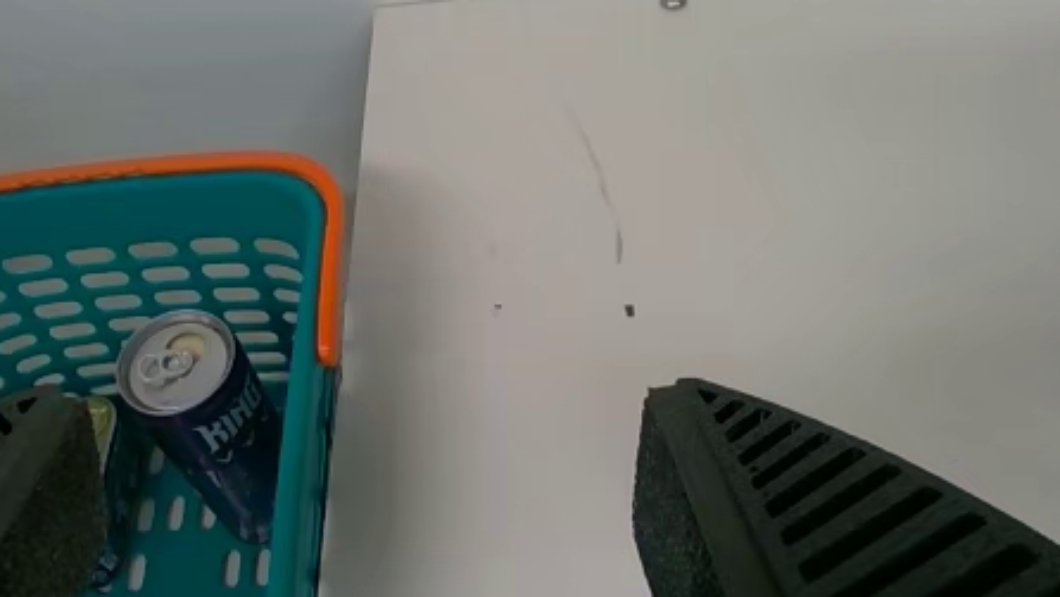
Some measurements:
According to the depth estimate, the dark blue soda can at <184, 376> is 41 cm from the camera.
